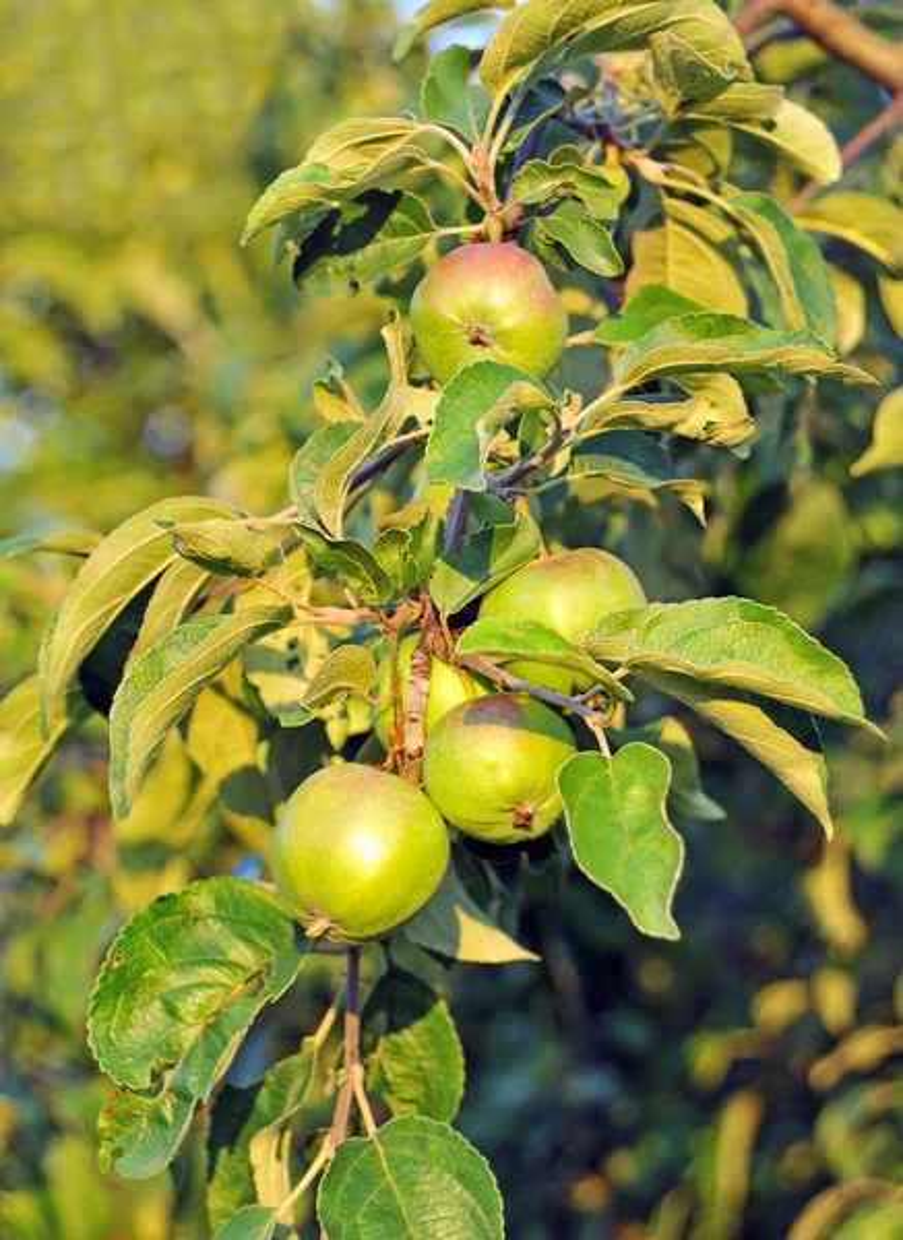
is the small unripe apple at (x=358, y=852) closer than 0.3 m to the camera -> No.
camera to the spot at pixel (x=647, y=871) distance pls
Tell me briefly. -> Approximately 0.597 m.
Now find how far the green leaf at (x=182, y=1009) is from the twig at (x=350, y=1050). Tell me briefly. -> 0.059 m
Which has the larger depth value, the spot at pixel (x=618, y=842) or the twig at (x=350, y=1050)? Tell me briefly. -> That's the twig at (x=350, y=1050).
